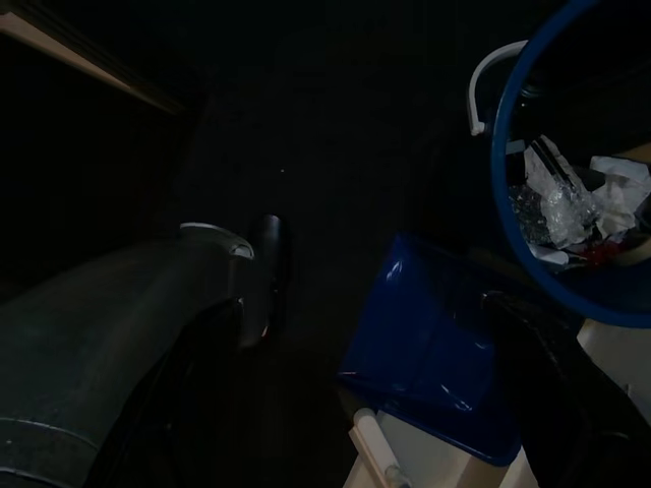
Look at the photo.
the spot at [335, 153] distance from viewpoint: 62.3 cm.
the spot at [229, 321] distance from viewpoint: 10.2 cm.
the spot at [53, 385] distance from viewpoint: 10.4 cm.
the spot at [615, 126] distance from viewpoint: 35.7 cm.
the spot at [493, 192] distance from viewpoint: 31.1 cm.
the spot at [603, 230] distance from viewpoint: 37.7 cm.
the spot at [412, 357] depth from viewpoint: 61.4 cm.
